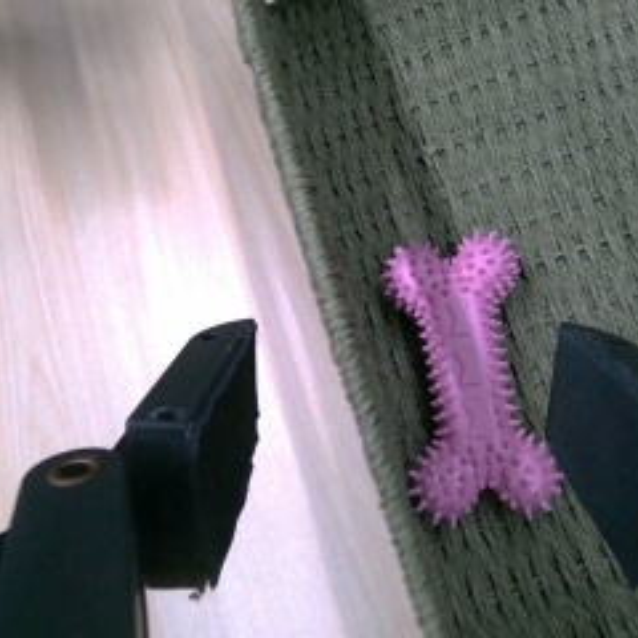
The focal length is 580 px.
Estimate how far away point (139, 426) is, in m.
0.07
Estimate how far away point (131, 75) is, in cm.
34.1
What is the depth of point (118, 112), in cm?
33.6
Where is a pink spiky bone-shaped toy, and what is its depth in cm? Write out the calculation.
Location: (482, 455)
Edges: (457, 253), (487, 488)
Apparent size = √((487 − 457)² + (488 − 253)²) = 237 px
Real size ≈ 9.5 cm
Distance from the camera = focal length × real size ÷ apparent size = 580 × 9.5 ÷ 237 = 23.2 cm
